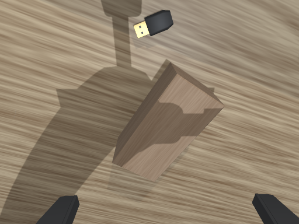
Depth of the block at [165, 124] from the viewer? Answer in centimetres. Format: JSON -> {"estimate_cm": 16.7}
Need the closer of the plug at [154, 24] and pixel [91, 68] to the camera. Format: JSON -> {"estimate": "plug at [154, 24]"}
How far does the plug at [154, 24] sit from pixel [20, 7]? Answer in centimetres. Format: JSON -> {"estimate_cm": 12.4}
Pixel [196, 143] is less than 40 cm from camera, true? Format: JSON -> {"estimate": true}
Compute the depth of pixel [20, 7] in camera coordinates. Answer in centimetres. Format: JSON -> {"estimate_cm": 16.4}
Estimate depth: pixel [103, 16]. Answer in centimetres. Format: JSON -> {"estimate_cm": 16.9}
